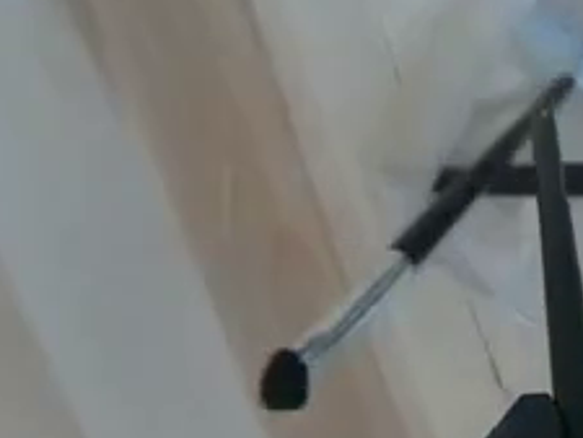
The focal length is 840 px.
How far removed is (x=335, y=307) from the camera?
231 mm

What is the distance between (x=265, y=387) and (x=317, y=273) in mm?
35

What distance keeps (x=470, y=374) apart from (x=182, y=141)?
9.9 cm

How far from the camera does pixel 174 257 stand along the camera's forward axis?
0.23 metres

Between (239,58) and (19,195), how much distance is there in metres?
0.06

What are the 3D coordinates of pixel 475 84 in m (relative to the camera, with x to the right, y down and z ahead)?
(0.049, -0.036, 0.221)

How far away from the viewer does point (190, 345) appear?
0.768 feet

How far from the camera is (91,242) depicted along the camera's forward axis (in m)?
0.23

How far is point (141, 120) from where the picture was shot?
22.7 cm

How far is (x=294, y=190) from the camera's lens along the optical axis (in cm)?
22.8

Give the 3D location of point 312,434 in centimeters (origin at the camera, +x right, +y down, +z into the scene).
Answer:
(0.6, 6.0, 23.6)

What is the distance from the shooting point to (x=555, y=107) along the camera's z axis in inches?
8.64

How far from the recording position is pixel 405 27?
22.0cm

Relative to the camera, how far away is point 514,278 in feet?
0.75

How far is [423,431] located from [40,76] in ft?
0.44

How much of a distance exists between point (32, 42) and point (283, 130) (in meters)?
0.06

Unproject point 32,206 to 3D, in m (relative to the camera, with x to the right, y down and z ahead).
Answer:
(-0.062, -0.003, 0.231)

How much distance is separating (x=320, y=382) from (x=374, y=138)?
0.224 feet
